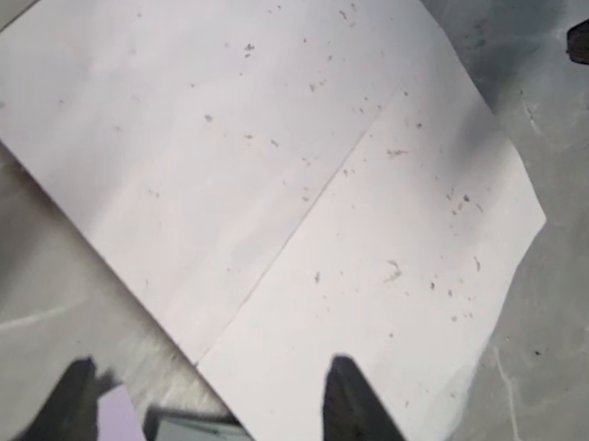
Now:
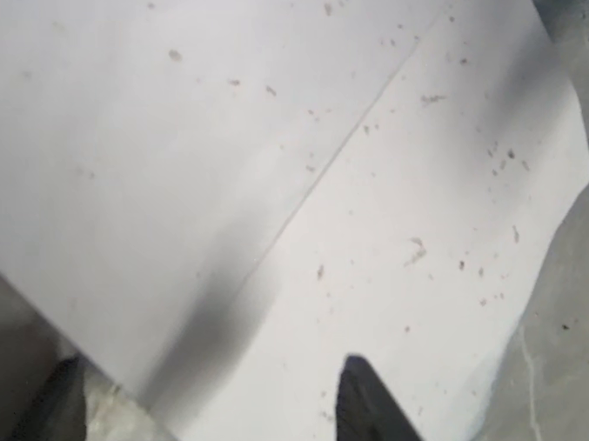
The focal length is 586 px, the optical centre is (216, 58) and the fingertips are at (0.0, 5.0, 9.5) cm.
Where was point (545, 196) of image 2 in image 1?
[502, 234]
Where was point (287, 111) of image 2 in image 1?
[286, 157]
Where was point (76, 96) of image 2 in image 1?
[148, 144]
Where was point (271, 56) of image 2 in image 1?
[273, 119]
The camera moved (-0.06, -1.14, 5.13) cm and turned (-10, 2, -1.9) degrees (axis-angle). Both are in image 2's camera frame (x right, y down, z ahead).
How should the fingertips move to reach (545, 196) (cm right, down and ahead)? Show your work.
Same point in image 1: (502, 234)
Lens distortion: small
With the camera's turn undone = (502, 234) rotated by (10, -2, 1.9) degrees = (463, 134)
Disparity in x = 463 - 545 = -82 px
Pixels from centre = 463 - 216 = 247 px
Depth = (focal length · move right - pixels from centre · move ahead) / disparity = (586 · (-0.06) - 247 · 5.13) / (-82) = (-35.16 - 1267.11) / (-82) = -1302.27 / (-82) = 15.9 cm
Right of the camera ≈ 8.9 cm
Down from the camera ≈ 3.5 cm
From the fingertips = (right, down, depth) - fingertips = (8.9, 3.5, 15.9) - (0.0, 5.0, 9.5) = (8.9, -1.5, 6.4) cm
If I closed now, would that point be between the fingertips? no
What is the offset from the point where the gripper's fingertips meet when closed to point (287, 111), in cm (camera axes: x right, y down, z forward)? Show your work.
Same point in image 1: (286, 157)
Lens distortion: small
With the camera's turn undone = (286, 157) rotated by (10, -2, 1.9) degrees = (263, 56)
Disparity in y = 56 - 111 = -55 px
Pixels from centre = 56 - 58 = -2 px
Depth = (focal length · move down - pixels from centre · move ahead) / disparity = (586 · (-1.14) - (-2) · 5.13) / (-55) = (-668.04 - (-10.26)) / (-55) = -657.78 / (-55) = 12.0 cm
Right of the camera = (x - centre x) · depth / focal length = (287 - 216) · 12.0 / 586 = 1.5 cm
Down from the camera = (y - centre y) · depth / focal length = (111 - 58) · 12.0 / 586 = 1.1 cm
From the fingertips = (right, down, depth) - fingertips = (1.5, 1.1, 12.0) - (0.0, 5.0, 9.5) = (1.5, -3.9, 2.5) cm
If I closed now, would that point be between the fingertips? no
